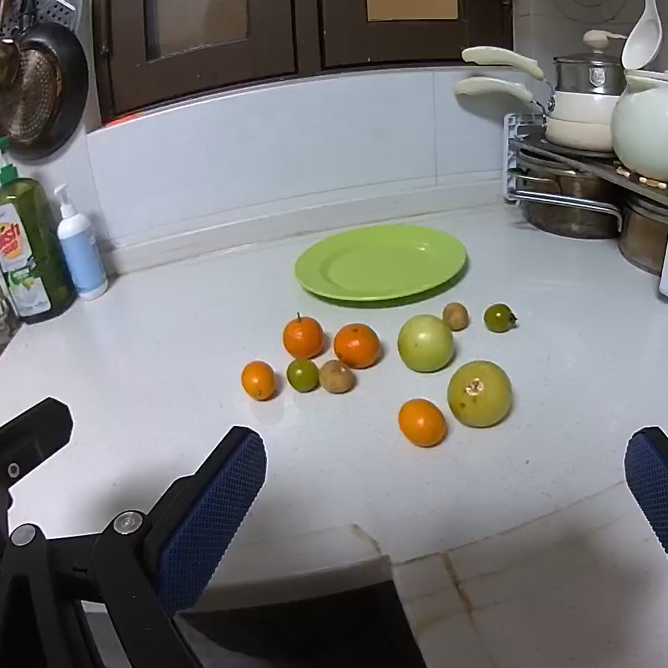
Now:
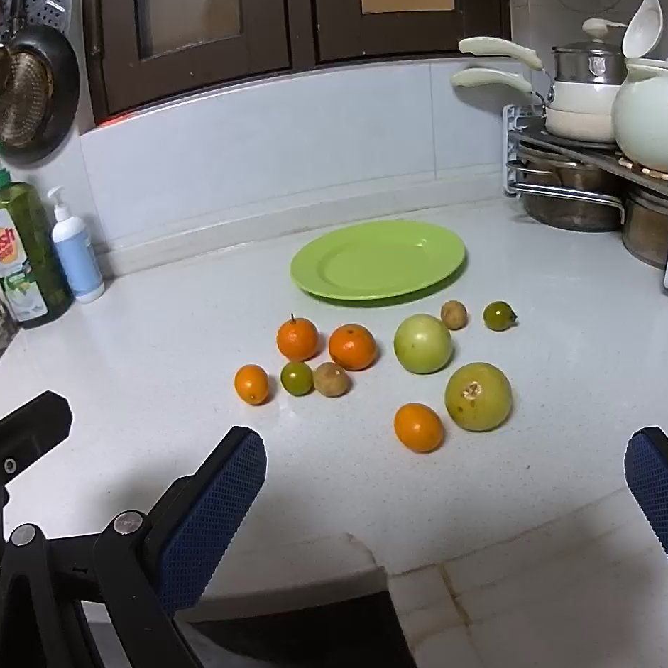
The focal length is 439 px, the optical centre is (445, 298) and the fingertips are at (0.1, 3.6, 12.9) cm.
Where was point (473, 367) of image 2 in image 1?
[475, 365]
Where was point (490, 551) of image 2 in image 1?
[492, 541]
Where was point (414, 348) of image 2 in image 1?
[418, 347]
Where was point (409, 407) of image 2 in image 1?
[413, 403]
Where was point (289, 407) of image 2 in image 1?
[295, 403]
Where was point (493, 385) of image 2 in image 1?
[494, 383]
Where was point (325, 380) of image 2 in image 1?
[330, 377]
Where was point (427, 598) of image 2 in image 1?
[431, 585]
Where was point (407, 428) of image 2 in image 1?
[410, 423]
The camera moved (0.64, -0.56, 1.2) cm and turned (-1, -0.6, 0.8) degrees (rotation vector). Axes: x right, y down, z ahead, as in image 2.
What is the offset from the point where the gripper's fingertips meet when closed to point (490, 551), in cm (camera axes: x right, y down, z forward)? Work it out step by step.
In image 1: (492, 541)
Lens distortion: too large to triangulate
Depth ~ 22.6 cm
Right of the camera ~ 2.6 cm
Down from the camera ~ 14.8 cm
Offset = (right, down, depth) - fingertips = (2.6, 14.8, 22.6) - (0.1, 3.6, 12.9) = (2.5, 11.2, 9.7) cm
Between the fingers? no
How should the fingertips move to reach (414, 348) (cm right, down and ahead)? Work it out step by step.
In image 1: (418, 347)
Lens distortion: small
Corrected for the turn = (418, 347) rotated by (1, 0.6, -0.8) degrees = (423, 340)
Parallax in x = 423 - 414 = 9 px, too small to triangulate
Depth ~ 35.3 cm
Right of the camera = (x - centre x) * depth / focal length = (414 - 445) * 35.3 / 439 = -2.5 cm
Down from the camera = (y - centre y) * depth / focal length = (348 - 298) * 35.3 / 439 = 4.0 cm
Offset = (right, down, depth) - fingertips = (-2.5, 4.0, 35.3) - (0.1, 3.6, 12.9) = (-2.6, 0.4, 22.4) cm
Between the fingers? no
